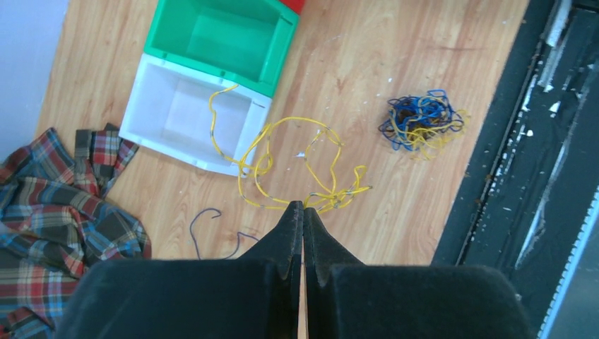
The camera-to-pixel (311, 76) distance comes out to 45.3 centimeters.
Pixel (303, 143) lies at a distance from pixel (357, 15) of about 20.1 centimeters.
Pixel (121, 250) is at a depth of 49.6 centimeters.
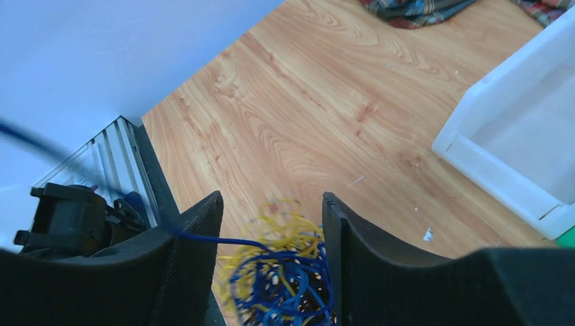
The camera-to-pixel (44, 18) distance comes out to 43.9 centimeters.
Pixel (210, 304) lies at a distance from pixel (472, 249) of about 28.3 centimeters.
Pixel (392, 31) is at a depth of 42.4 centimeters.
